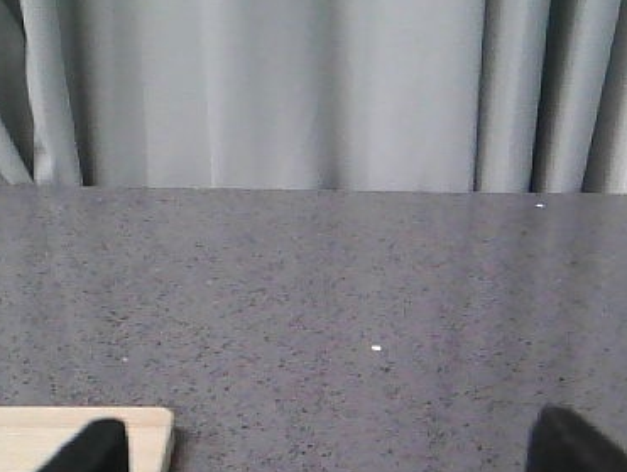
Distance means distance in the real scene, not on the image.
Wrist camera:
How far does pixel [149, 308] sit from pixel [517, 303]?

Roughly 249 mm.

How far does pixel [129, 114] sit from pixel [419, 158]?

Roughly 257 mm.

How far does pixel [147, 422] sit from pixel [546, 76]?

Roughly 461 mm.

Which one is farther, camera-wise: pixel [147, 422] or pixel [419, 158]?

Pixel [419, 158].

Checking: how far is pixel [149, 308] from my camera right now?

Roughly 551 mm.

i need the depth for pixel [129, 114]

Roughly 730 mm.

